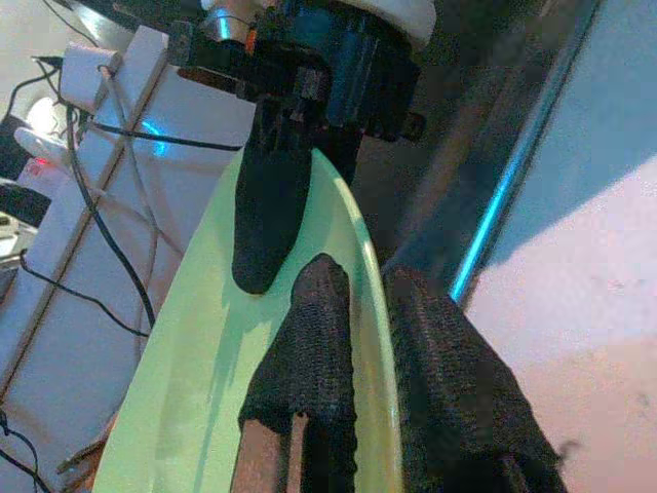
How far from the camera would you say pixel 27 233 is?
21.40 inches

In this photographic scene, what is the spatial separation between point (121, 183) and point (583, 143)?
1.672 feet

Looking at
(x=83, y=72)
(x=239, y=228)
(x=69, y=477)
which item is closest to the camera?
(x=239, y=228)

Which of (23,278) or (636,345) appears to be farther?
(23,278)

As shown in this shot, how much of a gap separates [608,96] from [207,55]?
0.12 meters

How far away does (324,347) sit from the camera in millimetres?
68

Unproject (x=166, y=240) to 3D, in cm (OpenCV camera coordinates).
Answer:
(-21.0, -0.8, 52.6)

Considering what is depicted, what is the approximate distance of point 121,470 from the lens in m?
0.20

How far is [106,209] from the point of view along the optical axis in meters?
0.50

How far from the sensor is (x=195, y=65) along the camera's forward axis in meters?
0.13

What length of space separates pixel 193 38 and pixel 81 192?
0.45m

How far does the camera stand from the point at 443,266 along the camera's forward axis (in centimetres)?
12.7

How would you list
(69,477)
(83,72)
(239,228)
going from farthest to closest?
(83,72), (69,477), (239,228)

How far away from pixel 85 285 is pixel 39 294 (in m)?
0.05

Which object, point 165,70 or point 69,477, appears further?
point 165,70

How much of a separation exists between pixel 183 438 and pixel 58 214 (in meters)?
0.42

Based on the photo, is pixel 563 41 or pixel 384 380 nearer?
pixel 384 380

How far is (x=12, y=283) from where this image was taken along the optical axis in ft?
1.65

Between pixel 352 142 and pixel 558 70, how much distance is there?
0.228 ft

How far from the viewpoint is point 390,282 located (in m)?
0.09

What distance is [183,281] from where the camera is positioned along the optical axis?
235 millimetres

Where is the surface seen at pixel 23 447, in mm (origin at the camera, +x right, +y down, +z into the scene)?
(-379, 245, 506)

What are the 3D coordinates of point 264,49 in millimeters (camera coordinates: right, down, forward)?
(-23, -67, 139)
